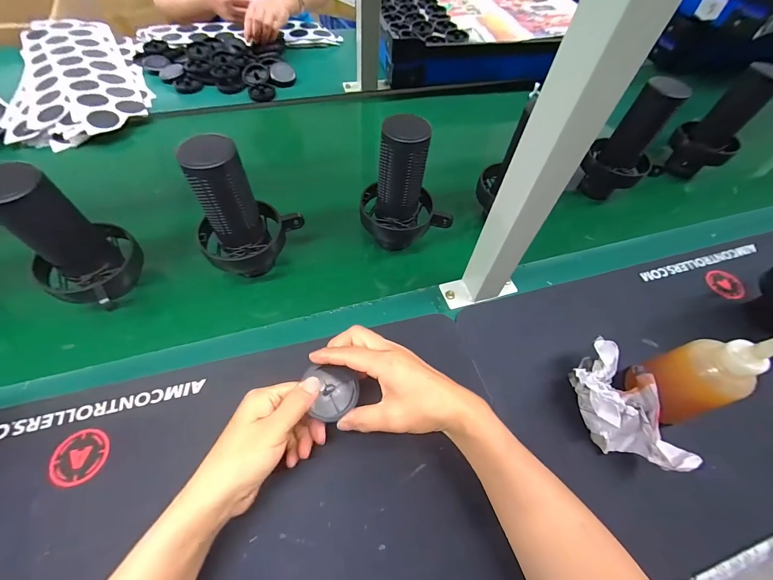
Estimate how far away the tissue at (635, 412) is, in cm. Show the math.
Opposite edges: (599, 336), (680, 471)
True span ≈ 16.4 cm
Span in pixels = √((680 - 599)² + (471 - 336)²) = 157 px
Focal length ≈ 330 px
Distance = focal length · true span / span in pixels = 330 · 16.4 / 157 = 34.5 cm
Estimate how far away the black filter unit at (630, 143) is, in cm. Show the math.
Opposite edges: (686, 83), (586, 197)
True span ≈ 23.2 cm
Span in pixels = √((686 - 586)² + (197 - 83)²) = 152 px
Distance = focal length · true span / span in pixels = 330 · 23.2 / 152 = 50.4 cm
